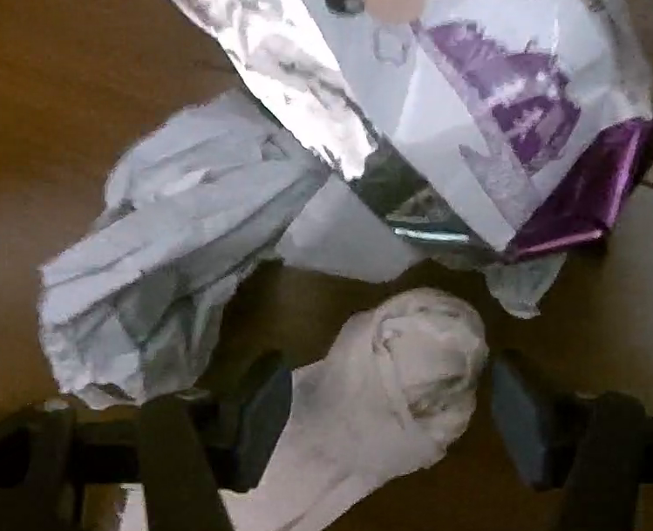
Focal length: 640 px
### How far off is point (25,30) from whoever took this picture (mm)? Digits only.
189

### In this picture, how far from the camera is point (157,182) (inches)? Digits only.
6.1

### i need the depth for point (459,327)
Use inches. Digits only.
5.2

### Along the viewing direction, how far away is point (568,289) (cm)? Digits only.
16.1

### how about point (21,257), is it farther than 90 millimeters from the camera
Yes

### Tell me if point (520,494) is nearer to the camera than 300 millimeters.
Yes

